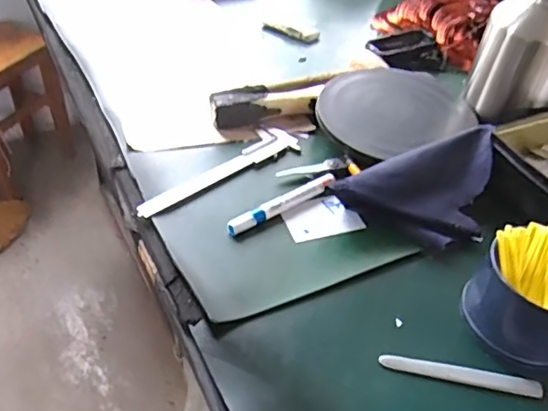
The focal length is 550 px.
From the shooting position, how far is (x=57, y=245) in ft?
5.09

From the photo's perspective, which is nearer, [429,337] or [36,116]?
[429,337]

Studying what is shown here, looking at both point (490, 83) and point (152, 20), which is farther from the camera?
point (152, 20)

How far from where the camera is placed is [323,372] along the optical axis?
18.51 inches

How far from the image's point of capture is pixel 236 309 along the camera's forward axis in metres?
0.51

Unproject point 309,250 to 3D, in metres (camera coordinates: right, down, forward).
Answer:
(0.036, 0.047, 0.583)

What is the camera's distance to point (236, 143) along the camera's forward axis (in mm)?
707

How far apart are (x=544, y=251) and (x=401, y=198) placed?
14.5 centimetres

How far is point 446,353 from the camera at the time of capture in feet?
1.65

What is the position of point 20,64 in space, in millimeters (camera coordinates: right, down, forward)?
(-711, -395, 1502)

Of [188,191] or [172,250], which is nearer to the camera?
[172,250]

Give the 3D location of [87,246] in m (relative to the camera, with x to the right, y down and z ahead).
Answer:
(-0.539, 0.118, 1.556)

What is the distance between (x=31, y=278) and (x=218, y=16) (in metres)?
0.90

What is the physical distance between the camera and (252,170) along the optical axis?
2.216 ft

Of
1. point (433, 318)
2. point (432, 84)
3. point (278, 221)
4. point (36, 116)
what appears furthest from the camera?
point (36, 116)

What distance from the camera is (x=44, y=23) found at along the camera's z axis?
944 millimetres

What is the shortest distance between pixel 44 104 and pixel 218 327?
1.43 m

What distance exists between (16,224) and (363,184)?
1.31m

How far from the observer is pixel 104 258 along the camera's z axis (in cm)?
152.3

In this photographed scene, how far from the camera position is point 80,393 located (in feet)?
4.02

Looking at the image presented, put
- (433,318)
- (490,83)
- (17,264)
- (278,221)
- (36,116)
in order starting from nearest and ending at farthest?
(433,318)
(278,221)
(490,83)
(17,264)
(36,116)

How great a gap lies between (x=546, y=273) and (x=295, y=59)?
549mm

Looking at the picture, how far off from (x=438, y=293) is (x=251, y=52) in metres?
0.54
